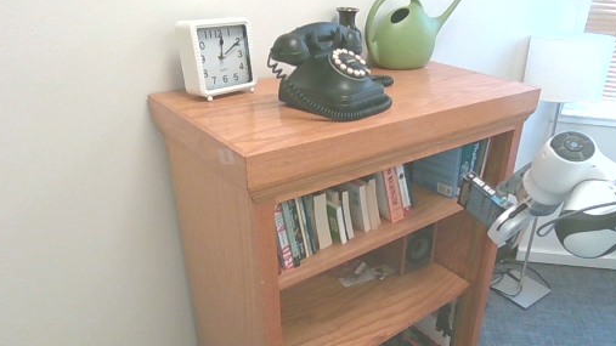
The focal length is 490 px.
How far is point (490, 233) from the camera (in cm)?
98.1
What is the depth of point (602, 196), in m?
0.800
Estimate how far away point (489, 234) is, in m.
0.986
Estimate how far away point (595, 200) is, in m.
0.797
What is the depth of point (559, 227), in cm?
81.8
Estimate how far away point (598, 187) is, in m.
0.812
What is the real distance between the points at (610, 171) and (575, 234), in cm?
12.7
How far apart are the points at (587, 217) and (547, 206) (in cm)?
12.7
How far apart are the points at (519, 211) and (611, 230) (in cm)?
19.9
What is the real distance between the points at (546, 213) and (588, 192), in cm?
11.9
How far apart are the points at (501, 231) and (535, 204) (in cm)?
8.4
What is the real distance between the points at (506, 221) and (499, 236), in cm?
4.2
